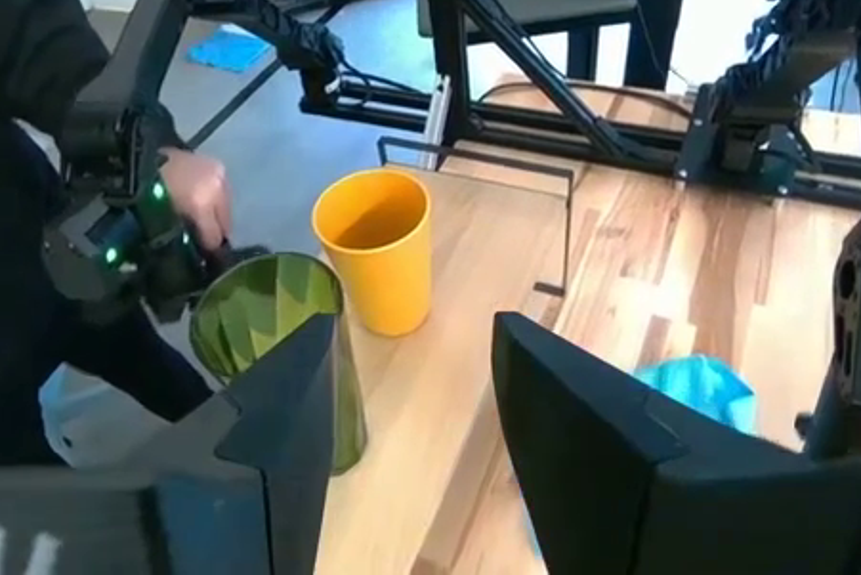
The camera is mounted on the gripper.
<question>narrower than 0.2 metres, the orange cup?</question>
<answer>yes</answer>
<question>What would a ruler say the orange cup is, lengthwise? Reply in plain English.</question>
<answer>From one end to the other, the orange cup is roughly 0.13 metres.</answer>
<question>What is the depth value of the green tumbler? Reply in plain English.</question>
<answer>The camera sees the green tumbler at a depth of 0.38 metres.</answer>
